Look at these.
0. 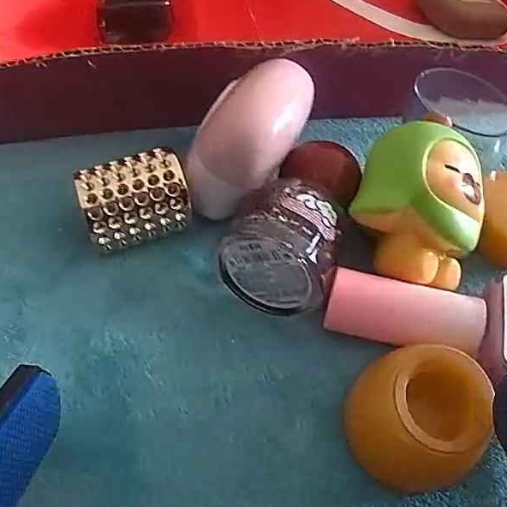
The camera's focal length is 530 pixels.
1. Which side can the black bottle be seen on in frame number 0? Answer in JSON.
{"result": "left"}
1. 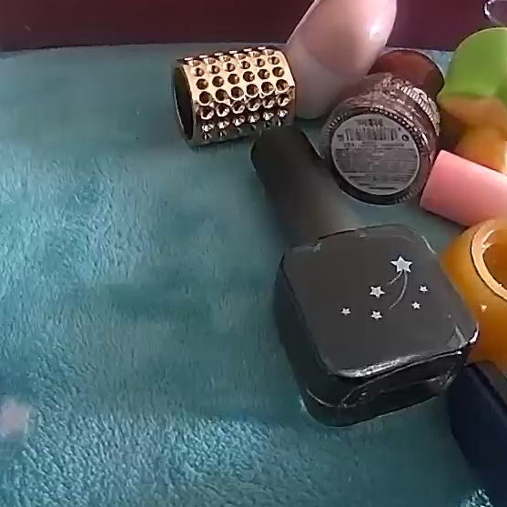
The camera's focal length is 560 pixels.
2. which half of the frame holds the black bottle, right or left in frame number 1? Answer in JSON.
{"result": "right"}
